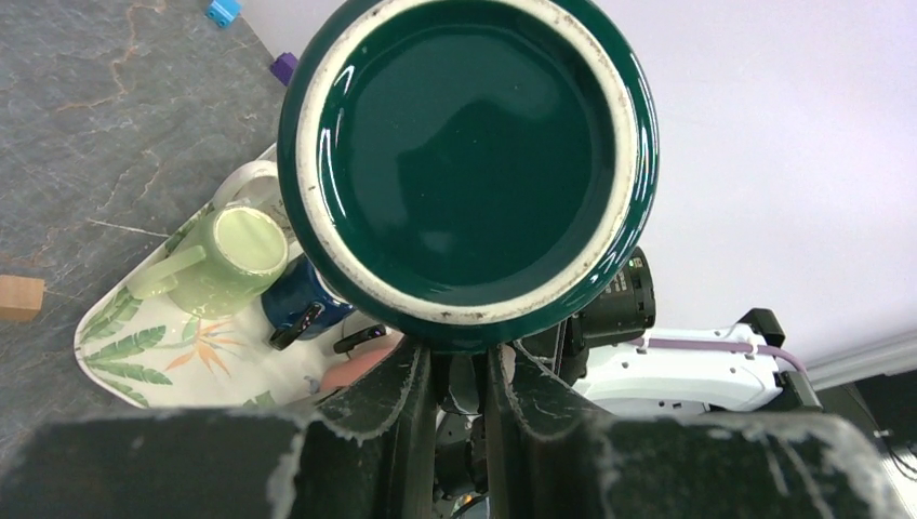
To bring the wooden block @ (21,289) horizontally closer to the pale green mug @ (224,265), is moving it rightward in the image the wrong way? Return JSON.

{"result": "no"}

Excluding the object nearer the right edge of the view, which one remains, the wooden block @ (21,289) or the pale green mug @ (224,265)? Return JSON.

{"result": "the wooden block"}

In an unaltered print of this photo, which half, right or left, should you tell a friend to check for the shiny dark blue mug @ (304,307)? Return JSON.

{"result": "left"}

